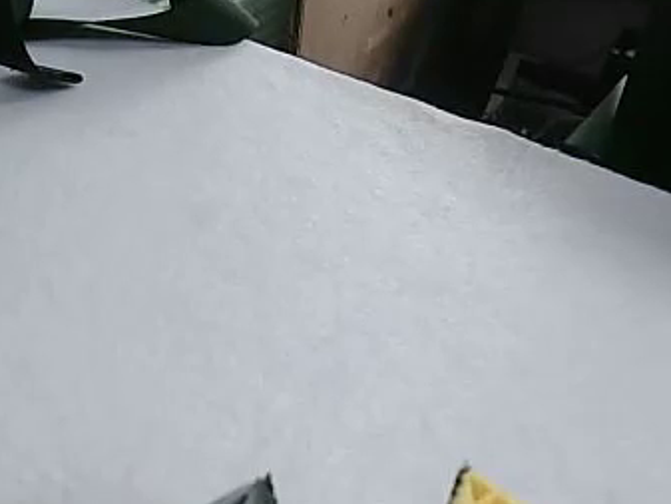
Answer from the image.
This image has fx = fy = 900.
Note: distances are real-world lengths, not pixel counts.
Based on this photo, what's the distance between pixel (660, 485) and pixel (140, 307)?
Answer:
20.0 cm
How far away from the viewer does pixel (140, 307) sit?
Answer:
34.2 cm
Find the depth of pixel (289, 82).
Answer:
50.0 cm
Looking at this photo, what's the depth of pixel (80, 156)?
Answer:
41.5 cm
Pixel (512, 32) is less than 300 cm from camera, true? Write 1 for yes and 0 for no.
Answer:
1
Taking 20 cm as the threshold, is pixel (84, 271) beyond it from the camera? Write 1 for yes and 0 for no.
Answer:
1
